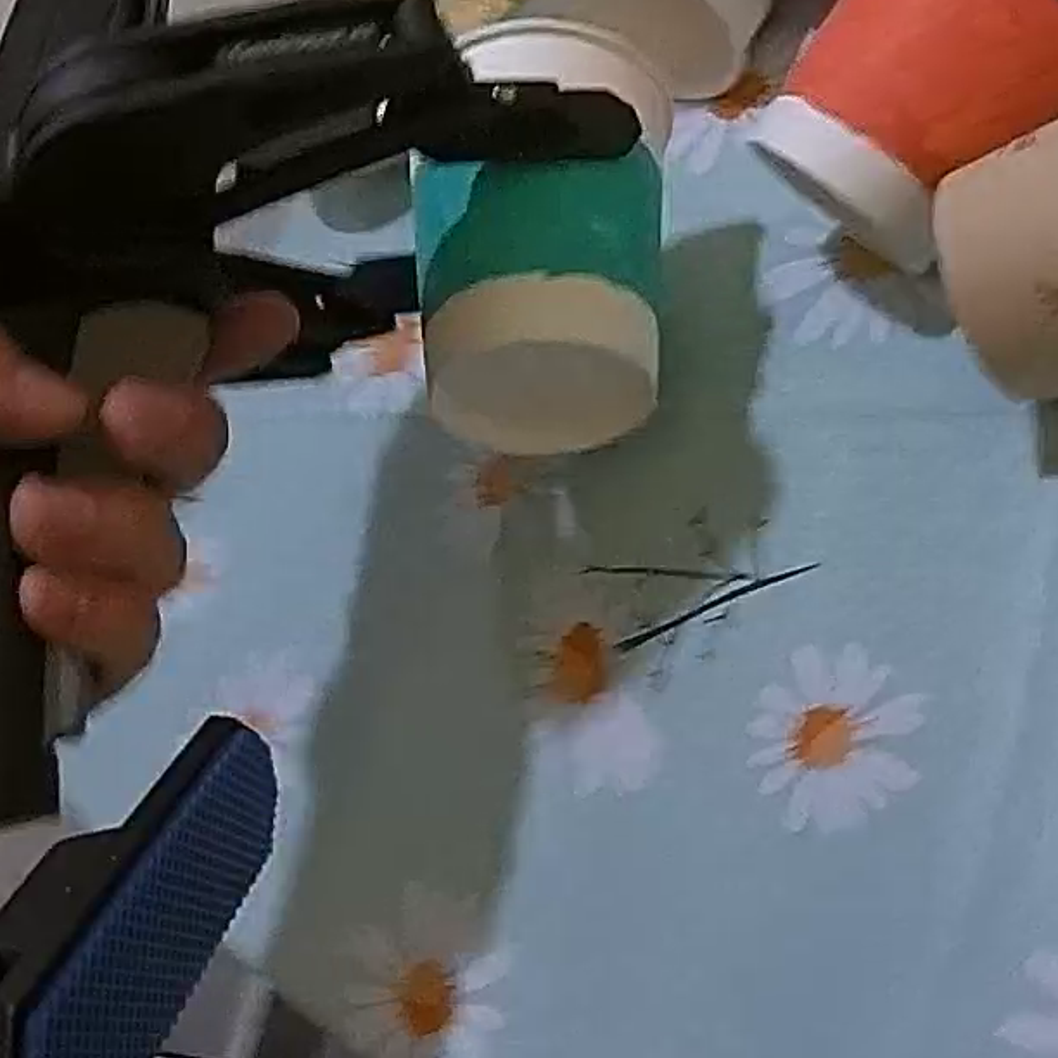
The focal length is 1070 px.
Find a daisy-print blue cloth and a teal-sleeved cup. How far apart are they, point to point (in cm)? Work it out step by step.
Daisy-print blue cloth: at (706, 982), depth ≈ 20.6 cm
Teal-sleeved cup: at (543, 263), depth ≈ 23.3 cm
Gap across the image ≈ 15.9 cm
Depth gap = 23.3 − 20.6 = 2.7 cm
Distance = √(gap across the image² + depth gap²) = √(15.9² + 2.7²) = 16.1 cm
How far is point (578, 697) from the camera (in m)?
0.265
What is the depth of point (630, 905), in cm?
22.7
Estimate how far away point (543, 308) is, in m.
0.231
